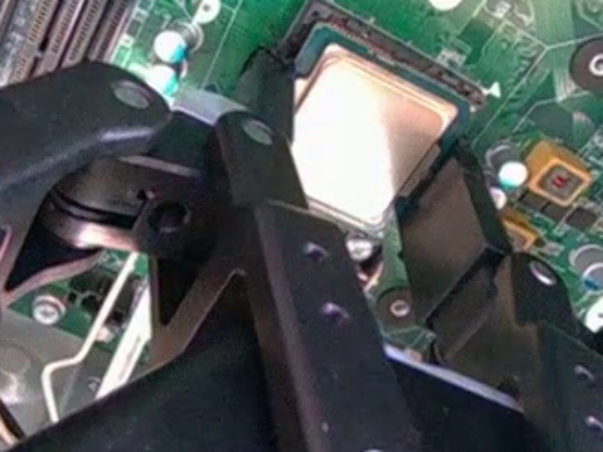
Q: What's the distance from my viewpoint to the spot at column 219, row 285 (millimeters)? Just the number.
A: 94
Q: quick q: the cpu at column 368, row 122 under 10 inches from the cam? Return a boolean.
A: true
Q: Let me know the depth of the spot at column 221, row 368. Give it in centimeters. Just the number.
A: 8
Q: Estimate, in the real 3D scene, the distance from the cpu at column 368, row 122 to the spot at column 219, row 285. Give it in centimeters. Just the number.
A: 7
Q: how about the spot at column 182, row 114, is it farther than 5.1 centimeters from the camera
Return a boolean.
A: true
